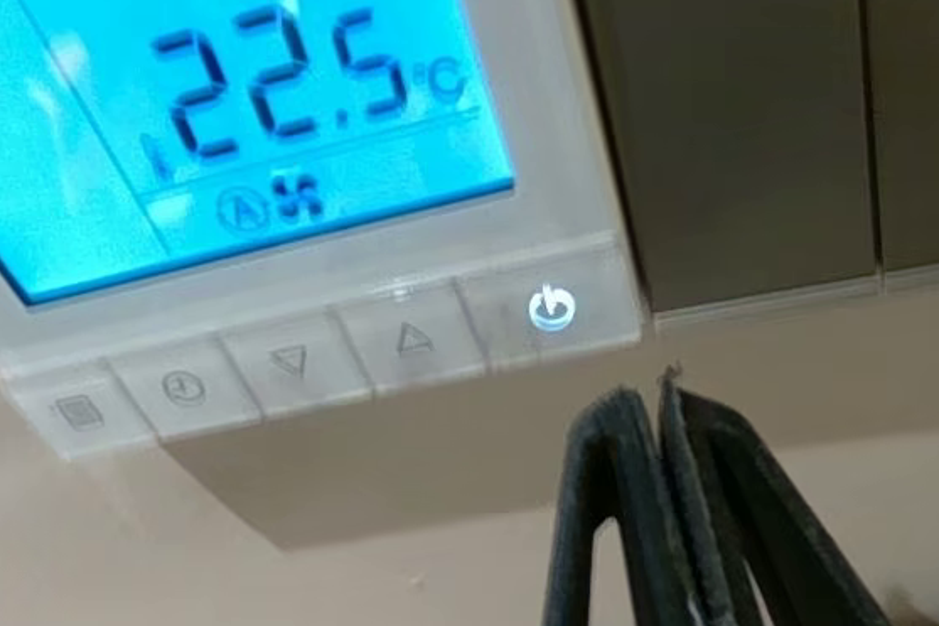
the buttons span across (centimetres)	1.5
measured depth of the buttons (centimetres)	14.0
